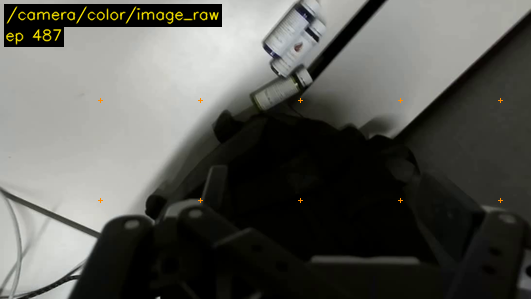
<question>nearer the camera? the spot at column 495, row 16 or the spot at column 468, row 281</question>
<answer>the spot at column 468, row 281</answer>
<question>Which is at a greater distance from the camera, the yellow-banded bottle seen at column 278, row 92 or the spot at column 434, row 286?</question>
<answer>the yellow-banded bottle seen at column 278, row 92</answer>
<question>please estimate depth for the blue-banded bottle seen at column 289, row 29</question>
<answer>15.8 inches</answer>
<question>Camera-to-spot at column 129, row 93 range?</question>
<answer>17.5 inches</answer>
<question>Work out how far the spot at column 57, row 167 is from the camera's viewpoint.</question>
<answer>19.1 inches</answer>
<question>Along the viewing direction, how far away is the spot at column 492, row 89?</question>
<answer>18.3 inches</answer>
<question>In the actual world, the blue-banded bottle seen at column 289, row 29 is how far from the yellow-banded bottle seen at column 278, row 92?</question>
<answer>3.0 inches</answer>
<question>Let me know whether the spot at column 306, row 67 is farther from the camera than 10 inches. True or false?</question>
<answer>true</answer>
